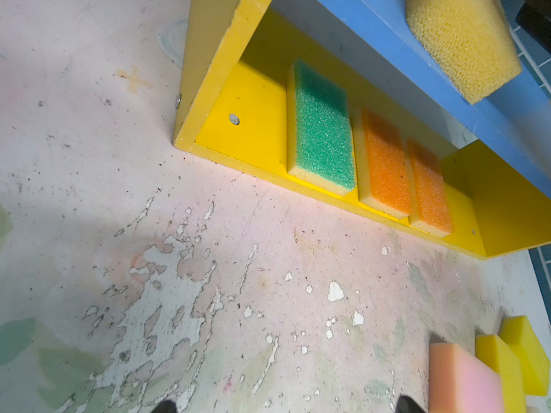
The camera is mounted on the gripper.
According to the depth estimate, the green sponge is 0.273m from the camera.
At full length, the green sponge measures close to 0.117m.
